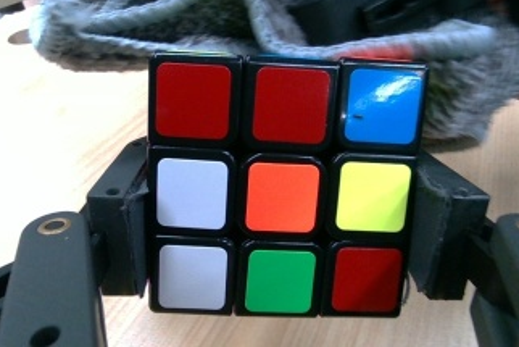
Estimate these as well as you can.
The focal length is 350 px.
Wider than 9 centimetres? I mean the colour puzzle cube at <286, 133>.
No
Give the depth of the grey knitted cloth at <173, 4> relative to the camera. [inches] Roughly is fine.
Estimated at 4 inches.
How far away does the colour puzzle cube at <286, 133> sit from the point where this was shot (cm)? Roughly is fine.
It's about 8 centimetres away.
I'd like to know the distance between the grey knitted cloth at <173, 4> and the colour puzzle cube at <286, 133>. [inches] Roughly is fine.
Roughly 2 inches.
